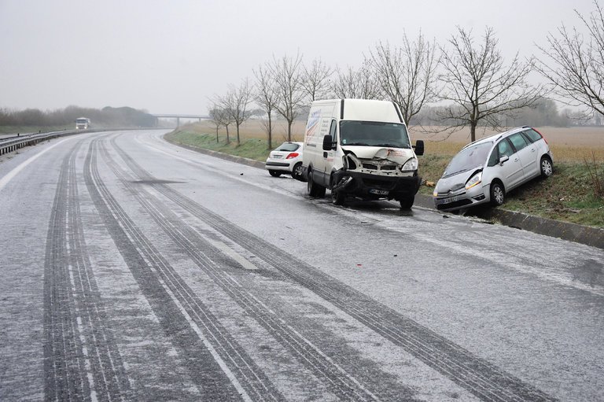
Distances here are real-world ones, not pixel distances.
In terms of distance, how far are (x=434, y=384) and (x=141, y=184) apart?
1477 cm

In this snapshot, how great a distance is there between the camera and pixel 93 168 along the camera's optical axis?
23.5m

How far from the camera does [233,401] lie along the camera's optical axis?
3.54 m

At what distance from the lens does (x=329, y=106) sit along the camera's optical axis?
626 inches

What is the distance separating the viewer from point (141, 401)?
3541 millimetres

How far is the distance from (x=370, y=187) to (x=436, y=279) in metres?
7.05

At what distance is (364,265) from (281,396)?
4.07 m

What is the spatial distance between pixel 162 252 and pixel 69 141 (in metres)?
52.7

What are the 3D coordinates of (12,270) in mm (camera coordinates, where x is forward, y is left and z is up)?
(6750, 3177, -759)

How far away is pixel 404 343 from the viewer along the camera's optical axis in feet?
15.2

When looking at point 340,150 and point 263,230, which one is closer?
point 263,230

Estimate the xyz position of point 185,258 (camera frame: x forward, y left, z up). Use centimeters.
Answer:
(761, 143, -71)

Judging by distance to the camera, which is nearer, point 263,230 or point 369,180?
point 263,230

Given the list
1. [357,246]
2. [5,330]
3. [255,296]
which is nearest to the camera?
[5,330]

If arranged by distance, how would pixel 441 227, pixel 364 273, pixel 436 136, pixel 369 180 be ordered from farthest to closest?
pixel 436 136 → pixel 369 180 → pixel 441 227 → pixel 364 273

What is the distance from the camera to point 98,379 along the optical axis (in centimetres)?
383

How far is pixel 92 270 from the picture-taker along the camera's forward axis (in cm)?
684

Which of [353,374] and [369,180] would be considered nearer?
[353,374]

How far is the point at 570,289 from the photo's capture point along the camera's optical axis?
6.61 metres

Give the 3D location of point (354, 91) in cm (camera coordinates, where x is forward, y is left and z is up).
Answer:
(3244, -276, 576)

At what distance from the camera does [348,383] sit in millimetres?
3838

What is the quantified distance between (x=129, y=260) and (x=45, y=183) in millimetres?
10446

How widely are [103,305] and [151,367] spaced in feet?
5.34
